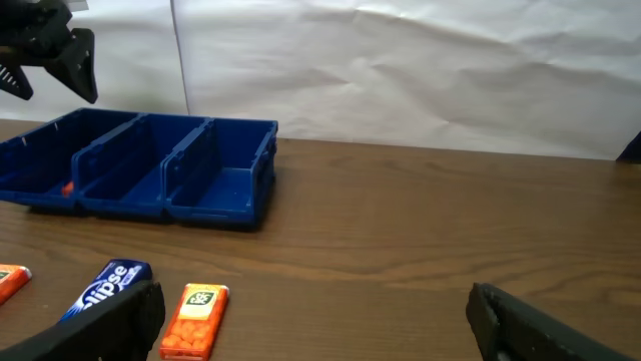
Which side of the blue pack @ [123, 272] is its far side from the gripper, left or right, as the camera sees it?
Left.

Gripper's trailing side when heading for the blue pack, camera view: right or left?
Right.

